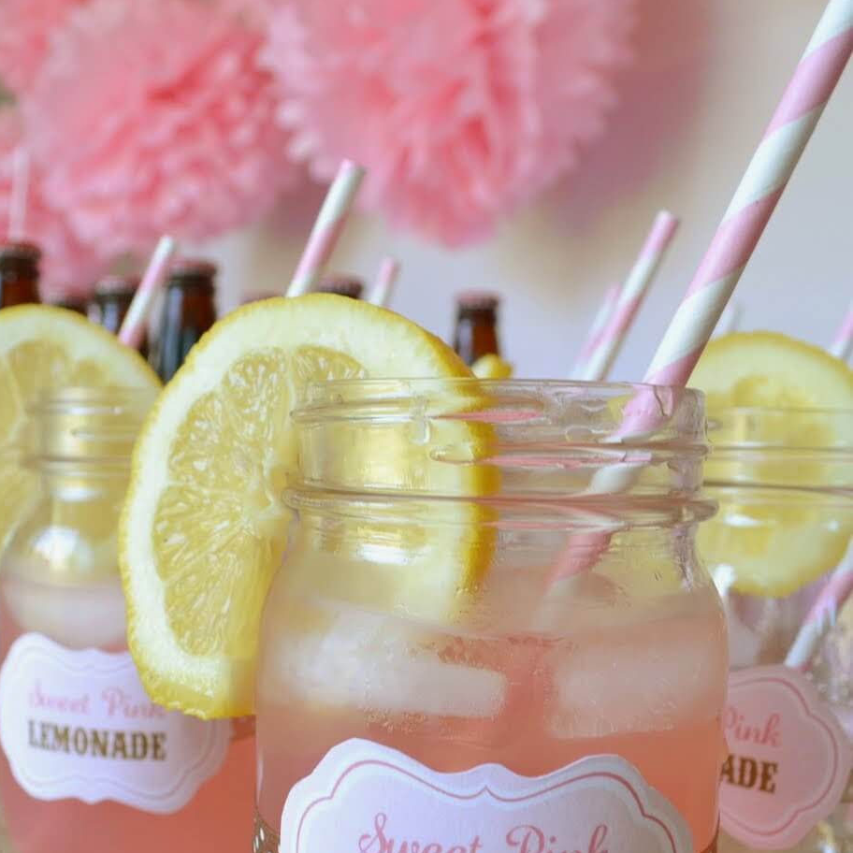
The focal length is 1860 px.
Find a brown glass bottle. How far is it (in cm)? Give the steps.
Position in the image: (183, 315)
Opposite edges: (162, 379), (202, 261)
Size in pixels = √((202 - 162)² + (379 - 261)²) = 125 px
Real size ≈ 5.4 cm
Depth = focal length × real size / size in pixels = 1860 × 5.4 / 125 = 80.4 cm
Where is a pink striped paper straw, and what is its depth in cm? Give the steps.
Position in the image: (632, 296)
Opposite edges: (591, 379), (671, 213)
Size in pixels = √((671 - 591)² + (379 - 213)²) = 184 px
Real size ≈ 5.5 cm
Depth = focal length × real size / size in pixels = 1860 × 5.5 / 184 = 55.6 cm
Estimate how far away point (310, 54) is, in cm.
79.3
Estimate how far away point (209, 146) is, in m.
0.93
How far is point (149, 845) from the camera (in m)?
0.57
